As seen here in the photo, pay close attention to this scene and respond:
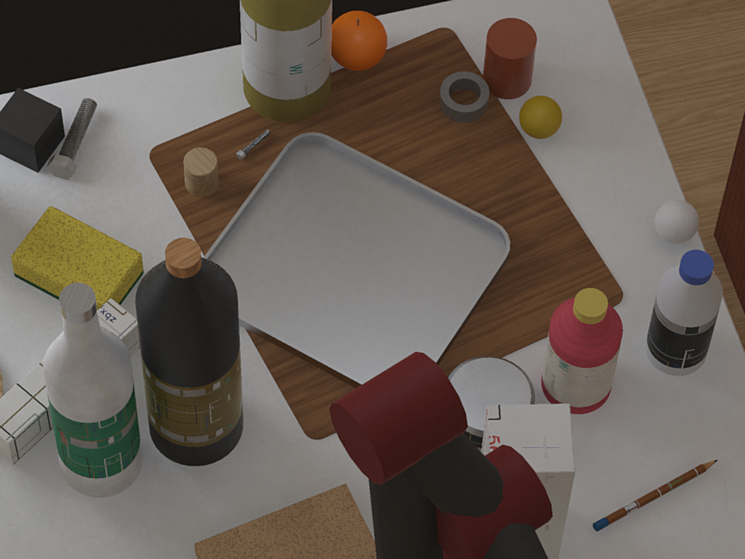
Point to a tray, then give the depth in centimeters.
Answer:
(355,261), 259.7 centimeters

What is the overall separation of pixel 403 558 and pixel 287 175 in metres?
0.632

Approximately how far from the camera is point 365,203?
2.630 m

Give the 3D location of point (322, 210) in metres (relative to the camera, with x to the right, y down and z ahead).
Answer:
(-0.049, -0.068, 2.625)

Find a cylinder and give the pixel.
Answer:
(509, 58)

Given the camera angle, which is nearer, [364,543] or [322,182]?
[364,543]

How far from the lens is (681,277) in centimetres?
243.0

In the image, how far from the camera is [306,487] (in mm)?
2479

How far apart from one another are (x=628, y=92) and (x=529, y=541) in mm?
760

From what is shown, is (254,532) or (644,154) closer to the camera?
(254,532)

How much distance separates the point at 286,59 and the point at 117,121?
0.662 ft

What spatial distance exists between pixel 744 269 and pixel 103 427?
1157 millimetres

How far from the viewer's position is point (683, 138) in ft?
11.298

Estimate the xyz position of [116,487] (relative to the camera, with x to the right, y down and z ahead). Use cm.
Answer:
(-23.3, 19.0, 245.9)

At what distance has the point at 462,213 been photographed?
262.4cm

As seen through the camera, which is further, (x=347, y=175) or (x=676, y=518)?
(x=347, y=175)

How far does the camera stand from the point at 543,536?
2392 mm

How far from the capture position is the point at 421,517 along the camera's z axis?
2.065 meters

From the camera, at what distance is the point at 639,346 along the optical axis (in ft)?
8.402
